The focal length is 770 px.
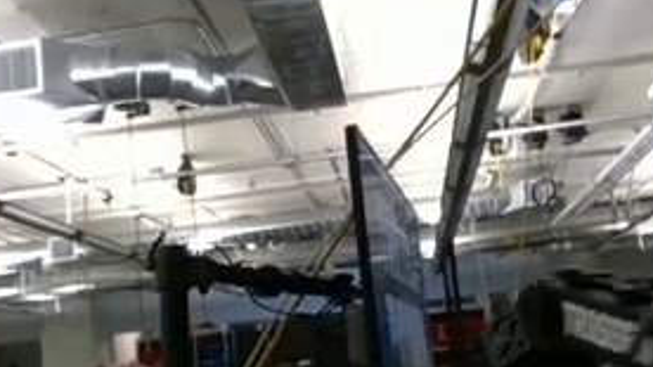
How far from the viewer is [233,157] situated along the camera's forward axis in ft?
17.94

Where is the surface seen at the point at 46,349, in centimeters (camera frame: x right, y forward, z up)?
(-192.0, 511.7, -113.2)

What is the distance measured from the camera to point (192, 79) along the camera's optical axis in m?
3.66

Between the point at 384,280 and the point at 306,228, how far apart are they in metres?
4.37

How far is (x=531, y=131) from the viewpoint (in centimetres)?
520.3

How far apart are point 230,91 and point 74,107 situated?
2.404ft

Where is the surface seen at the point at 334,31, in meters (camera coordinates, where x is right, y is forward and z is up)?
(0.038, 3.813, 0.720)

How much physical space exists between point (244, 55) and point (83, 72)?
2.532 ft

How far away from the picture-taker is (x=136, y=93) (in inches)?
143.08

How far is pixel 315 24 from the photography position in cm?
325.2

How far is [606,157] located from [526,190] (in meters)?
0.62

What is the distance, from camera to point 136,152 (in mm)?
5213

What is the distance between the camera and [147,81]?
3.60 metres

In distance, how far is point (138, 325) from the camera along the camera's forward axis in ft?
17.37

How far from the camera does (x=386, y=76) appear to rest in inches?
168.35

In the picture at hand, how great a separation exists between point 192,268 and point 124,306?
435.9cm

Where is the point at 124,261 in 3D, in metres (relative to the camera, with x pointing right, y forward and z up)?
(-1.453, 5.458, -0.565)

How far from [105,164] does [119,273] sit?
78.0cm
